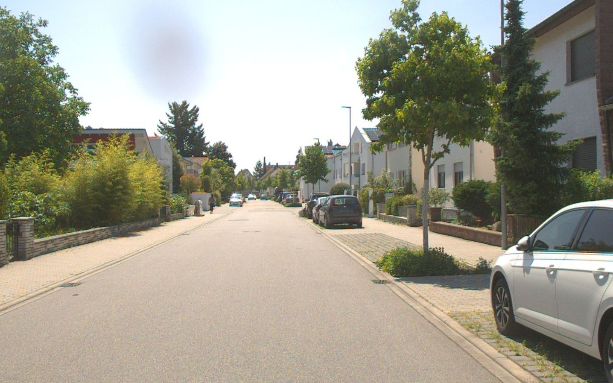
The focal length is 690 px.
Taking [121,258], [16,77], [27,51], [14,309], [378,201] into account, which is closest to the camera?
[14,309]

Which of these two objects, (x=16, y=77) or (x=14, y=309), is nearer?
(x=14, y=309)

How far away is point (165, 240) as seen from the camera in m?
24.5

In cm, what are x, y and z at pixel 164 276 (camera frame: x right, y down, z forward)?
(-269, 154, 1302)

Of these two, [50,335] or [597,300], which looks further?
[50,335]

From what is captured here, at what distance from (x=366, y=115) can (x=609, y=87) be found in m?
7.99

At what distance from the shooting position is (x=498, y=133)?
17890 millimetres

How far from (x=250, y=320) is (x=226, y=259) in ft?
26.3

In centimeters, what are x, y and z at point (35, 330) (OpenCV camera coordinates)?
(-318, 156, 802)

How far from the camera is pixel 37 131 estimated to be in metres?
31.5

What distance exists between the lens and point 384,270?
45.6ft

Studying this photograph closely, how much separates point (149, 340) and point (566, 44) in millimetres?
18430

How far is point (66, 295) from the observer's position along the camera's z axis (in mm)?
11015

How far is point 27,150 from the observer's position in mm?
31928

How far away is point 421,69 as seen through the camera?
1306 centimetres

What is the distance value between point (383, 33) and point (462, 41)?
2.01 meters

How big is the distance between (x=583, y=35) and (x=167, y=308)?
16.6 m

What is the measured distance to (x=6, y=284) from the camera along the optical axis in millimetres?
12249

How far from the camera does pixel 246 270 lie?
1373 centimetres

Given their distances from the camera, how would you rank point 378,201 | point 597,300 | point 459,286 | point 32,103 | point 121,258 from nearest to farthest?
1. point 597,300
2. point 459,286
3. point 121,258
4. point 32,103
5. point 378,201

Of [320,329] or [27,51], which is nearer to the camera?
[320,329]

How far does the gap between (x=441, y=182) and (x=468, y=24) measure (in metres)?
26.8

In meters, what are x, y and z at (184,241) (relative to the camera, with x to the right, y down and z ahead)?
(-4.16, 1.63, 23.38)
